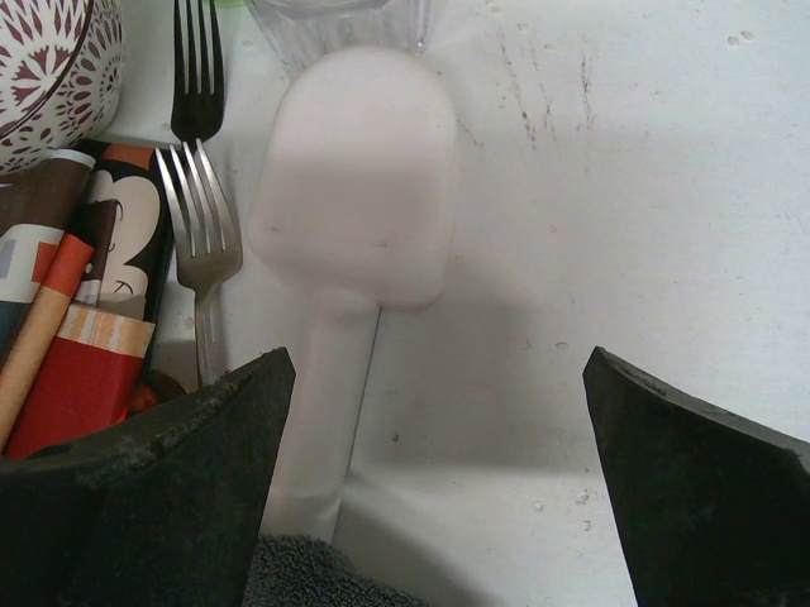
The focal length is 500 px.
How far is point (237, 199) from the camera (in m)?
0.204
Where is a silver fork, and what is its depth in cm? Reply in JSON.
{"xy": [206, 230], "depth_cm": 19.7}
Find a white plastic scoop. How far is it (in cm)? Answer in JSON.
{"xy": [349, 224], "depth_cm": 15.2}
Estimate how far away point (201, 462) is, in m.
0.088
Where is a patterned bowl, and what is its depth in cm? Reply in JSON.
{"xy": [60, 44], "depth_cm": 17.0}
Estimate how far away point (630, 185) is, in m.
0.188
